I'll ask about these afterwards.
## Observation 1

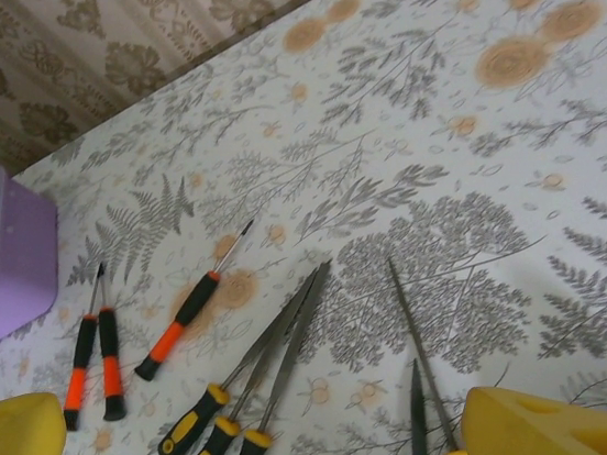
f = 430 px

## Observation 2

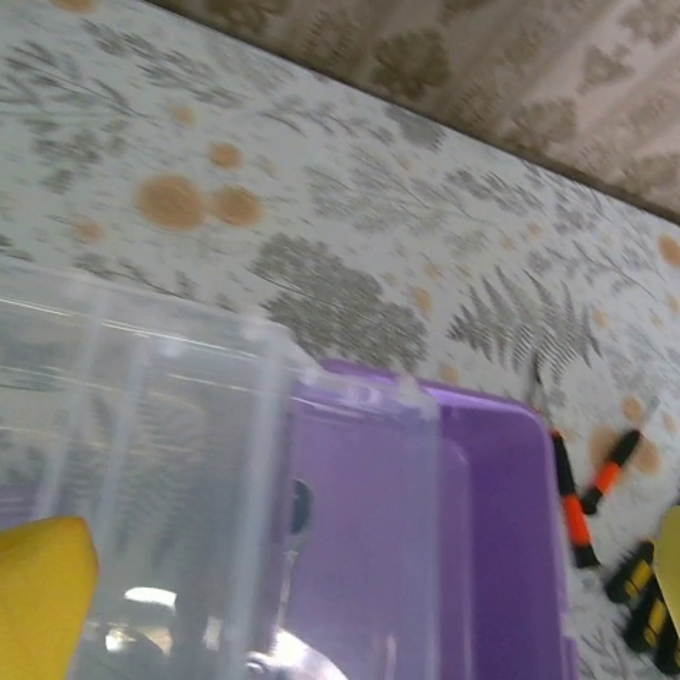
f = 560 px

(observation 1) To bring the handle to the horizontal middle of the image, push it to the right.
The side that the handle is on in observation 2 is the right.
